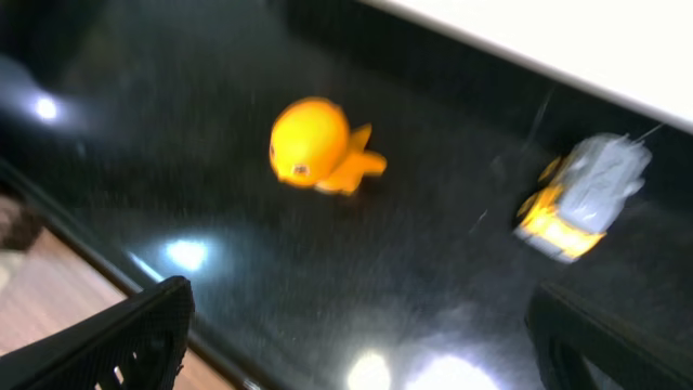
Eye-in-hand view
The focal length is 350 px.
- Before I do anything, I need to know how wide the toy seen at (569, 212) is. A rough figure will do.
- 113 millimeters
